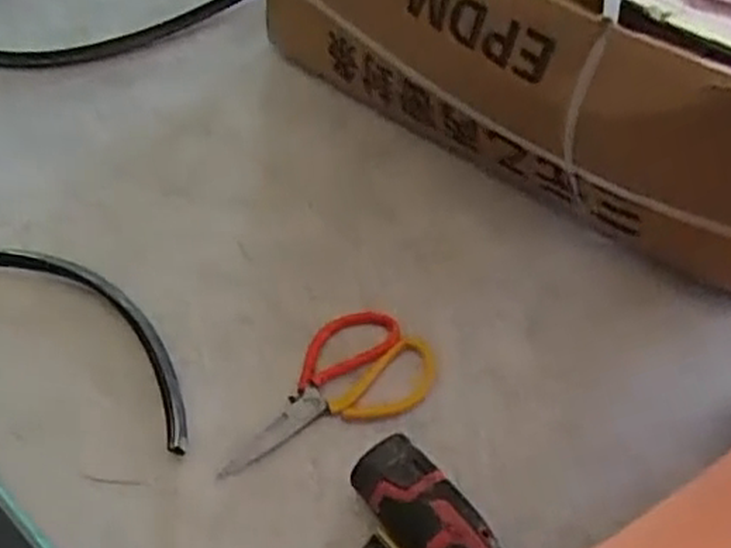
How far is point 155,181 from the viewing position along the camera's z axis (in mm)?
826

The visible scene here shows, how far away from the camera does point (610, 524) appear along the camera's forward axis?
2.008 ft

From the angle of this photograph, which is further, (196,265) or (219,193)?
(219,193)

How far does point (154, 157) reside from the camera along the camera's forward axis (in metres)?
0.854

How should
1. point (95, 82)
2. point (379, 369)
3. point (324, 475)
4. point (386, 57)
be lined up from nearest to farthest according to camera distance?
point (324, 475) → point (379, 369) → point (386, 57) → point (95, 82)

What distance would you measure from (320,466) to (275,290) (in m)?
0.186

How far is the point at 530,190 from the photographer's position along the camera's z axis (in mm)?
816

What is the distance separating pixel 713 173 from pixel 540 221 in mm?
171

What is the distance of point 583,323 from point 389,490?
258 mm

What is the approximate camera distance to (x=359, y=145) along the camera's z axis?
34.30 inches

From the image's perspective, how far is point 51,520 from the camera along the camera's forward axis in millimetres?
577

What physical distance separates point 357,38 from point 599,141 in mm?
283

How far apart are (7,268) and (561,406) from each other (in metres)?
0.513

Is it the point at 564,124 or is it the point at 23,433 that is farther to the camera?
the point at 564,124

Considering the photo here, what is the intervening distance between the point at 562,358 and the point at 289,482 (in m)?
0.252

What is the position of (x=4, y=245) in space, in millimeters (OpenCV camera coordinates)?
(-352, -27, 755)

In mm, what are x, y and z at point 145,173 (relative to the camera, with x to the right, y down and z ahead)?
(-231, -106, 835)

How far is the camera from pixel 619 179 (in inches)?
27.08

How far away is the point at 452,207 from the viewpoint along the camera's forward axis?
79.9 cm

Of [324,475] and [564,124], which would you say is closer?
[324,475]

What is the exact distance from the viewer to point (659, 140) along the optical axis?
64.5cm

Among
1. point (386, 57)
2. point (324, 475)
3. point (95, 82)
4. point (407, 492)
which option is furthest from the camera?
point (95, 82)

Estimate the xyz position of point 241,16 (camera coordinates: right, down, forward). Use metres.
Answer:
(-0.161, -0.334, 1.039)
